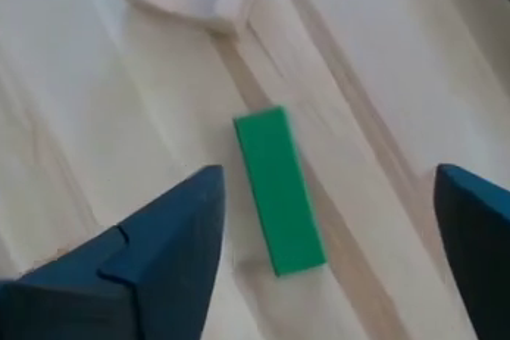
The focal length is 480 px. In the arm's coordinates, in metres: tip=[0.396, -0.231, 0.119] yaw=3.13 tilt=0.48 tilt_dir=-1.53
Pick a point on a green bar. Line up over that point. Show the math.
Green bar: pixel (279, 190)
Where the gripper would land: (317, 173)
Error right in the image ≈ -0.018 m
Error up in the image ≈ -0.008 m
Image right, in the arm's axes = (cos(yaw), sin(yaw)) = (cos(3.13), sin(3.13)) = (-1.000, 0.012)
Image up, in the arm's axes = (-sin(yaw), cos(yaw)) = (-0.012, -1.000)
Move = error right × image right + error up × image up = -0.018 × (-1.000, 0.012) + (-0.008) × (-0.012, -1.000) = (0.018, 0.008) m
Target = tip + move = (0.396, -0.231) + (0.018, 0.008) = (0.414, -0.223) m
Distance to move = √(0.018² + 0.008²) = 0.01970 m
Lined up before moving (within 0.02 m)? 0.01970 < 0.02, so yes
